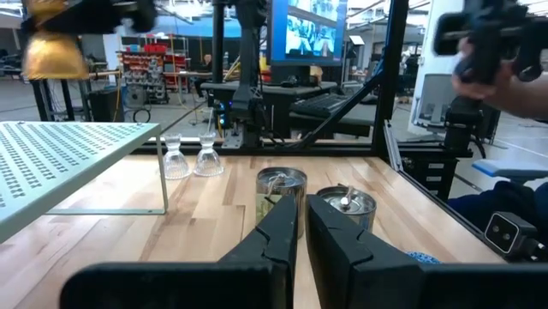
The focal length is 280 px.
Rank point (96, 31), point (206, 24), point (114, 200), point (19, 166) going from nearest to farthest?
point (19, 166)
point (96, 31)
point (114, 200)
point (206, 24)

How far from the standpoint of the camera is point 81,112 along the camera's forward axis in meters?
2.69

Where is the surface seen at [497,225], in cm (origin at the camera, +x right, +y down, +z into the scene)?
(31.3, 9.6, 38.8)

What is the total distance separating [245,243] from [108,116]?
3227mm

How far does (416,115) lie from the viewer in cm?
250.4

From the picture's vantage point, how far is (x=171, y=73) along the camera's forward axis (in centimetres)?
342.2

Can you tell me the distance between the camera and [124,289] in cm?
3.6

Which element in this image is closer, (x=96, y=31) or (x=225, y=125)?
(x=96, y=31)

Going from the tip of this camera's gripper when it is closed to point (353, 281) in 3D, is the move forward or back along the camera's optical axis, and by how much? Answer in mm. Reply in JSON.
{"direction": "back", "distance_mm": 52}

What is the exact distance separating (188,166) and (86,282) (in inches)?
24.32

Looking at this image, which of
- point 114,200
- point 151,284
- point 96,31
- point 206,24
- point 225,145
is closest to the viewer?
point 151,284

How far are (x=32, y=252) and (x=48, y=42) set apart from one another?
26.1 centimetres

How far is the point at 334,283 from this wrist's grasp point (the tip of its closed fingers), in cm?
4.1

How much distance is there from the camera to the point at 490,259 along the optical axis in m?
0.36

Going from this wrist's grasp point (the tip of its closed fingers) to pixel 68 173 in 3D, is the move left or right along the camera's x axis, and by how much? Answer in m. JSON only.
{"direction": "left", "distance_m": 0.179}

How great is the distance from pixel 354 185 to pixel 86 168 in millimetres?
459

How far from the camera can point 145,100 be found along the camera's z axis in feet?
11.33

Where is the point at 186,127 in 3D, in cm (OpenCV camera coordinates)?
(-87.9, -29.0, 270.3)

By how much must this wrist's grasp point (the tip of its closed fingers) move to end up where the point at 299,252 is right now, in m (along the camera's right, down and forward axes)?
(0.019, 0.103, 0.244)

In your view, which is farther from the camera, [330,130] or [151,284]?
[330,130]

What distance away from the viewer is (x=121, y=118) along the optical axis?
3.02 meters

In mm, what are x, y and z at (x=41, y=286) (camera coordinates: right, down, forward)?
(-253, 139, 296)

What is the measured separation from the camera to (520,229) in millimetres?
358

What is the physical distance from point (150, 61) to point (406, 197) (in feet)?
11.62

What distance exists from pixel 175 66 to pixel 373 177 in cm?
336.5

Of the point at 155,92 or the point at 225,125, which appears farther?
the point at 155,92

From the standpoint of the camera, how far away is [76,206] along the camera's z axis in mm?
451
